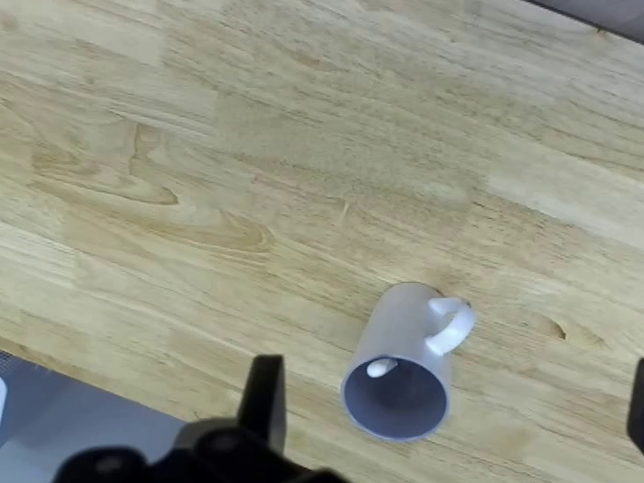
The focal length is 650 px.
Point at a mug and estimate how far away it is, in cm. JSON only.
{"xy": [421, 322], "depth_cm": 52.2}
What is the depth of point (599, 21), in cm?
46.6
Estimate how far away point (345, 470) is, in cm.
72.5
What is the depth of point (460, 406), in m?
0.644
